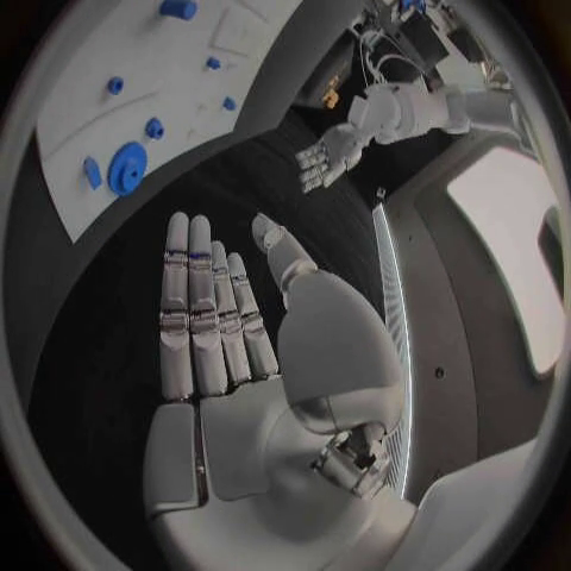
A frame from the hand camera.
From the camera's point of view, which is nearer: pixel (412, 240) or pixel (259, 115)? Pixel (259, 115)
Tell me the distance from the viewpoint to pixel (315, 198). 1.41 m
Find the real distance, not the image one, between pixel (412, 240) and pixel (315, 198). 1.42 m
Compute the depth of pixel (188, 200) in camera coordinates. 0.64 m
Which has the larger depth value, pixel (386, 293) or pixel (347, 271)? Pixel (386, 293)
